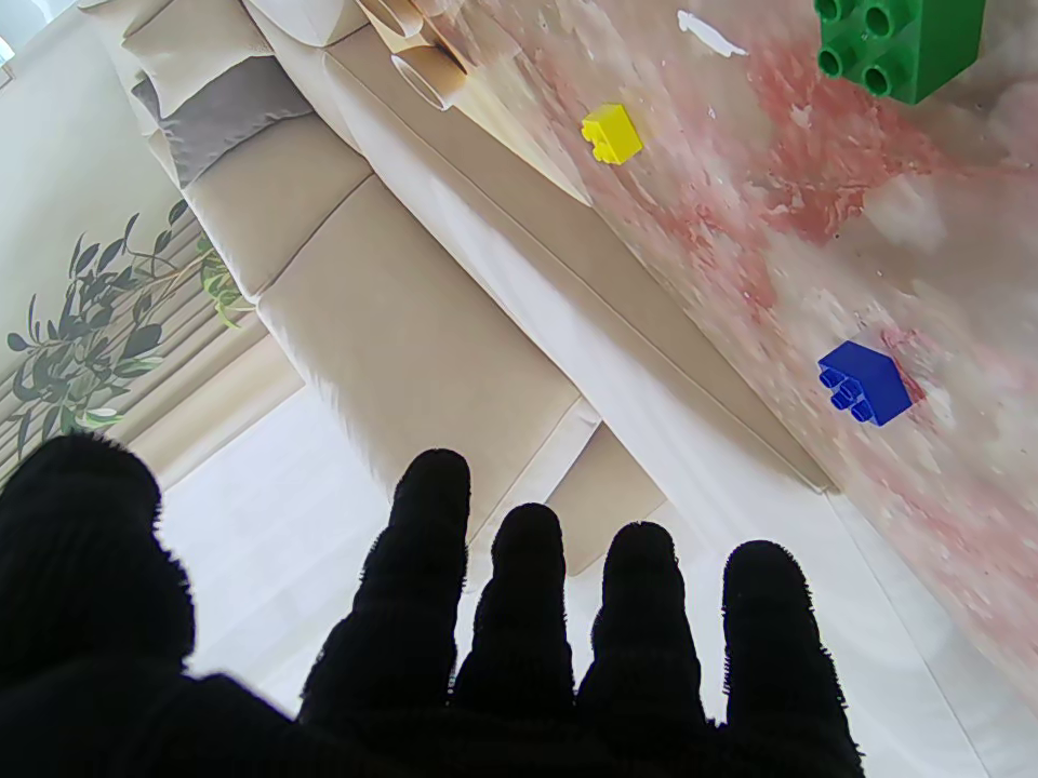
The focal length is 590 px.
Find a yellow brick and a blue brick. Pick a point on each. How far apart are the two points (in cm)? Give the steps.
Yellow brick: pixel (612, 133), depth ≈ 36.5 cm
Blue brick: pixel (863, 383), depth ≈ 28.1 cm
Offset in the image plane ≈ 18.6 cm
Depth offset = 36.5 − 28.1 = 8.4 cm
Distance = √(offset in the image plane² + depth offset²) = √(18.6² + 8.4²) = 20.4 cm
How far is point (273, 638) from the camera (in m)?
0.592
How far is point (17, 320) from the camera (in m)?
0.781
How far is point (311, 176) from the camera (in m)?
0.721
